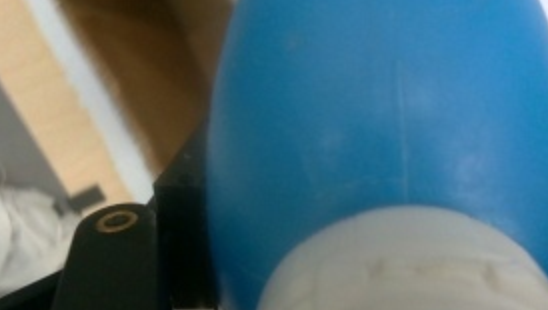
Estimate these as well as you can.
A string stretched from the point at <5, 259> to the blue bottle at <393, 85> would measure 148 cm.
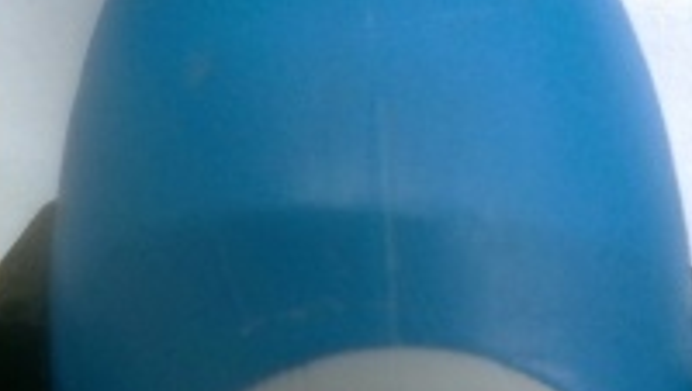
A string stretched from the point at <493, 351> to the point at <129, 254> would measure 3 cm.
